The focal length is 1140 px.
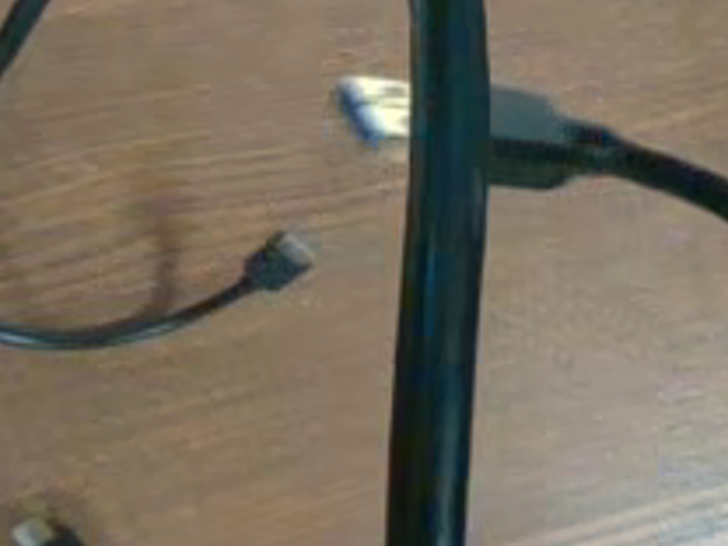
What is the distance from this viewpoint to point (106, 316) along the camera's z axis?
42.2cm

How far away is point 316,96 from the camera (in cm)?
44.9

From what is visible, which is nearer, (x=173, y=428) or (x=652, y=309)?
(x=173, y=428)

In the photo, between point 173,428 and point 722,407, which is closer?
point 173,428

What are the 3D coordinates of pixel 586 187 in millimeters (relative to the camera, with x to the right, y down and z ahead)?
(90, -34, 458)

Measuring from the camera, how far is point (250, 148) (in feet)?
1.448

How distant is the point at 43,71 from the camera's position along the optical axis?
0.435 meters

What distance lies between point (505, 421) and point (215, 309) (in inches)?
4.66

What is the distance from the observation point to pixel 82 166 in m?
0.431

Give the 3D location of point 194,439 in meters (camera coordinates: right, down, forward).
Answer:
(-0.062, 0.061, 0.418)

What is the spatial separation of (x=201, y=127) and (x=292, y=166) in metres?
0.037

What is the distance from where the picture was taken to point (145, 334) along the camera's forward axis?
422 millimetres

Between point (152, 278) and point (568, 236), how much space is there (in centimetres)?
16.3

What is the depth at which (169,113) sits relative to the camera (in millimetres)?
439

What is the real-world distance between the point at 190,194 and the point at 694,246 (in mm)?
203

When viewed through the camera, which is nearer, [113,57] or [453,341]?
[453,341]

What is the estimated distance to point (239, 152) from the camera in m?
0.440

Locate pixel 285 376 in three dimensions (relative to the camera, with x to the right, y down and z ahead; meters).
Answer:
(-0.029, 0.039, 0.427)

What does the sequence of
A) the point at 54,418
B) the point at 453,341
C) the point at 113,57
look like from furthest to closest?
1. the point at 113,57
2. the point at 54,418
3. the point at 453,341

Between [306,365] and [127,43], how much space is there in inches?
5.50

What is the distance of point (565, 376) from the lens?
443 millimetres

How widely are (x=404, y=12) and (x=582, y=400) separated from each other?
0.170 m

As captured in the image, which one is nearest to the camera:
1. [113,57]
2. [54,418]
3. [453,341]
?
[453,341]
